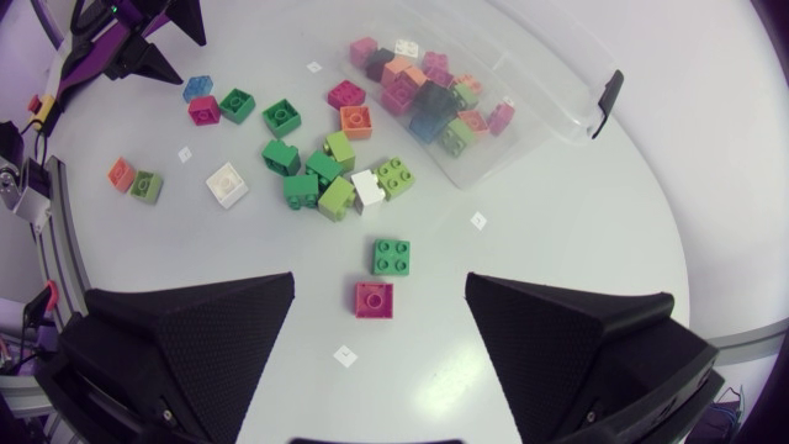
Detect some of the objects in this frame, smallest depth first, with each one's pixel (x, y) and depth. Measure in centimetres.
- magenta toy brick: [502, 115], 17.9 cm
- green toy brick: [146, 186], 22.7 cm
- magenta toy brick: [374, 300], 23.9 cm
- green toy brick: [298, 191], 24.2 cm
- white toy brick: [226, 184], 24.4 cm
- green toy brick: [456, 136], 24.5 cm
- green toy brick: [339, 195], 24.7 cm
- green toy brick: [391, 257], 24.8 cm
- green toy brick: [284, 159], 25.0 cm
- white toy brick: [370, 195], 25.2 cm
- green toy brick: [319, 164], 25.4 cm
- lime green toy brick: [337, 146], 26.3 cm
- magenta toy brick: [205, 110], 26.3 cm
- magenta toy brick: [360, 49], 26.6 cm
- green toy brick: [237, 105], 27.4 cm
- green toy brick: [393, 175], 27.4 cm
- green toy brick: [281, 119], 27.5 cm
- blue translucent toy brick: [196, 86], 27.6 cm
- magenta toy brick: [397, 98], 28.1 cm
- magenta toy brick: [347, 93], 30.0 cm

